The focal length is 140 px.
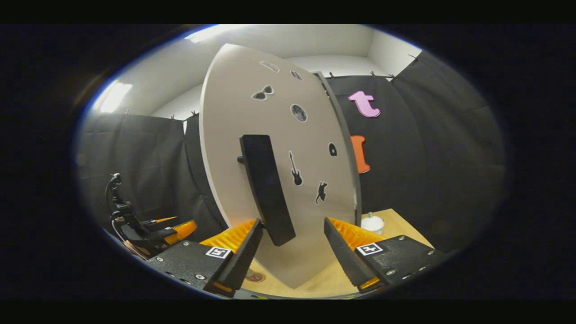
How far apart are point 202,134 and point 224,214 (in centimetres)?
9.6

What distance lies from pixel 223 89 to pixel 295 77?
196 millimetres

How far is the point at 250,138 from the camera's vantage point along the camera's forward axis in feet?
0.418

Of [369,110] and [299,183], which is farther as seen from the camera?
[369,110]

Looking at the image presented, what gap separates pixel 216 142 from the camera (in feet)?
0.401

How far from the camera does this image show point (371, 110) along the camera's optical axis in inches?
24.56

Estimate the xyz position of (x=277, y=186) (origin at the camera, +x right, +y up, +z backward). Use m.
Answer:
(-0.012, -0.017, -0.147)

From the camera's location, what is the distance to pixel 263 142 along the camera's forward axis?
0.138 m

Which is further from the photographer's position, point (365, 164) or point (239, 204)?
point (365, 164)

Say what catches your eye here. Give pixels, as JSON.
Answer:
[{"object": "round disc", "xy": [255, 276]}]

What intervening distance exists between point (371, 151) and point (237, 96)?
774 millimetres

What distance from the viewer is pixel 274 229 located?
0.139 metres

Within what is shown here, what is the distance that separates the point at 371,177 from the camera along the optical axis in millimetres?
704

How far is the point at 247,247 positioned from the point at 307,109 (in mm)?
271

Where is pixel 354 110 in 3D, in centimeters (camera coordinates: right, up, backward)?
(40.5, 42.7, -66.6)

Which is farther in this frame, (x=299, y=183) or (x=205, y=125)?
(x=299, y=183)

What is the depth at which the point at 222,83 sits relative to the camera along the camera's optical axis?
12.2 cm

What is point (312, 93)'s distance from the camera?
0.267 m
